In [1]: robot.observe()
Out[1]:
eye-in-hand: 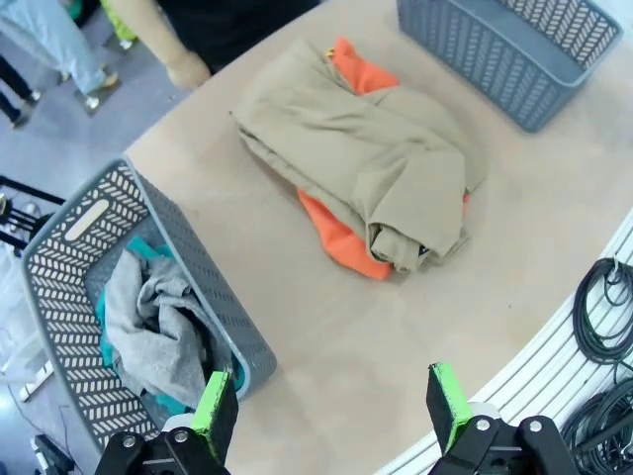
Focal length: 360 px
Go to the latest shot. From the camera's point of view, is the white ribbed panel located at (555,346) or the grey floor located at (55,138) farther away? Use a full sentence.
Of the grey floor located at (55,138) and the white ribbed panel located at (555,346), the camera is farther from the grey floor.

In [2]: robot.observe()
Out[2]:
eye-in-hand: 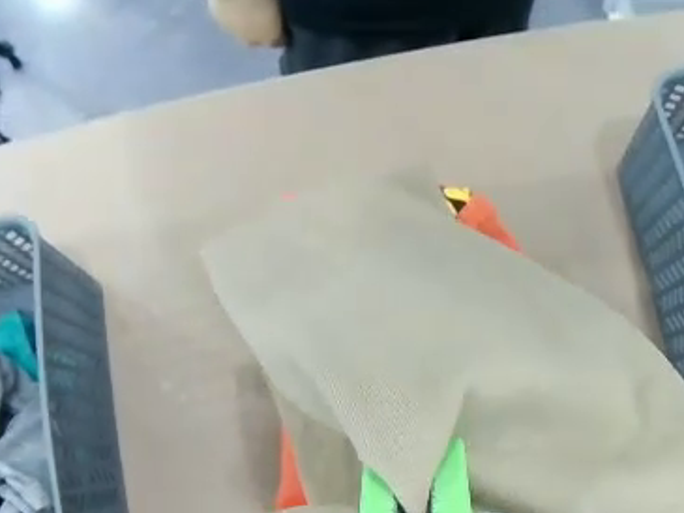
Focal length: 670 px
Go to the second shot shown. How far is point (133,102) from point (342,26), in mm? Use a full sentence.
The distance of point (133,102) from point (342,26) is about 1006 mm.

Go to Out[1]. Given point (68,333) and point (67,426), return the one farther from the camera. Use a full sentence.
Between point (68,333) and point (67,426), the more distant from the lens is point (67,426).

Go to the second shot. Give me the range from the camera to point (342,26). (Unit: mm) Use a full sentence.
The distance from the camera to point (342,26) is 689 mm.

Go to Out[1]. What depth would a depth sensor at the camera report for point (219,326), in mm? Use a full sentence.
Point (219,326) lies at roughly 301 mm from the camera.

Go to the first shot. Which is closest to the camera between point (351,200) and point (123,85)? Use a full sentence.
In the comparison between point (351,200) and point (123,85), the closer to the camera is point (351,200).

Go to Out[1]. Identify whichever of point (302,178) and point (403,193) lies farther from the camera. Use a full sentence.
Depth comparison of point (302,178) and point (403,193): the farther is point (302,178).

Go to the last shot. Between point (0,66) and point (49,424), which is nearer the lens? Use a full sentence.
Depth-wise, of point (49,424) and point (0,66), the nearer is point (49,424).

